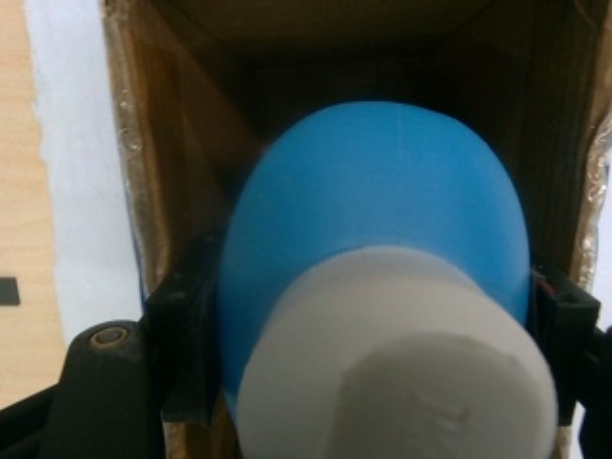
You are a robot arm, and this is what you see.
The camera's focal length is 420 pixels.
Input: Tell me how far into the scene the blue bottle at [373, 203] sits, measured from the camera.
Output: 7 cm.
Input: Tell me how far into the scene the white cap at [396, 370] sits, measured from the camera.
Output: 5 cm.
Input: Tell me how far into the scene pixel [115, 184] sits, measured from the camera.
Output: 26 cm.
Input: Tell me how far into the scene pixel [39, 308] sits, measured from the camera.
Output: 30 cm.
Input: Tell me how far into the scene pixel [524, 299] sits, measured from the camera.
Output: 8 cm.
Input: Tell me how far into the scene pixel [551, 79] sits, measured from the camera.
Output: 10 cm.
